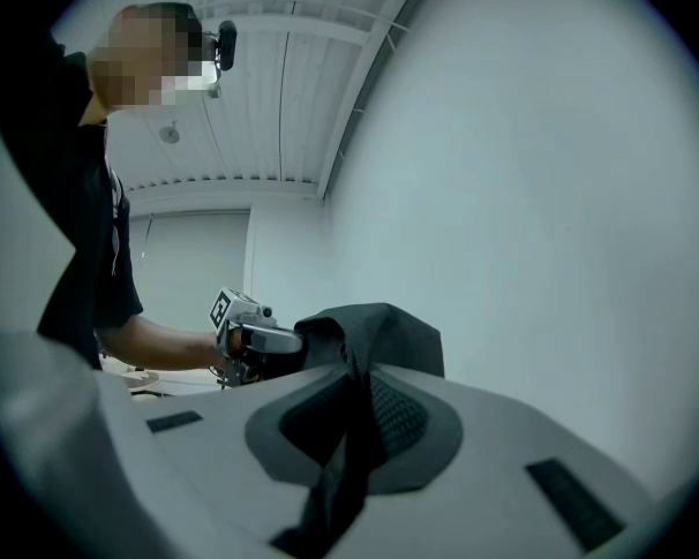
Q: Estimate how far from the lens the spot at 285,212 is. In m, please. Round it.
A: 2.18m
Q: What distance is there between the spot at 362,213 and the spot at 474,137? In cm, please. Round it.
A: 82cm
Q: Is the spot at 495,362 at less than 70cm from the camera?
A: yes
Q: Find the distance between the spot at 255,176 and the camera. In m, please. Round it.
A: 1.99m
